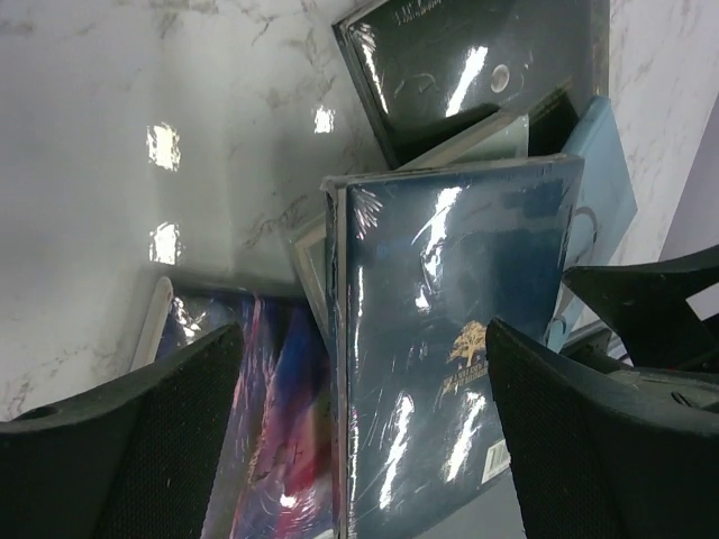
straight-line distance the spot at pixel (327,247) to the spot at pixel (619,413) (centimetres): 12.3
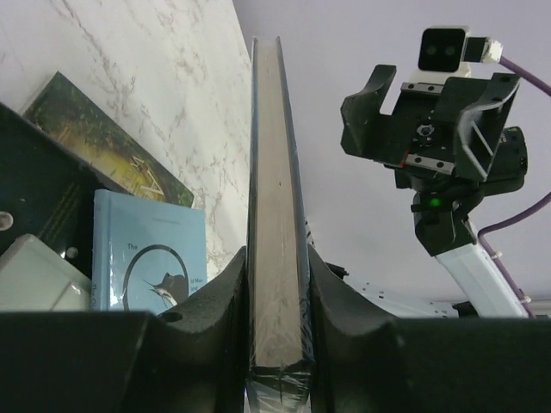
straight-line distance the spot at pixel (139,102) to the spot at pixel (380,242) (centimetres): 63.7
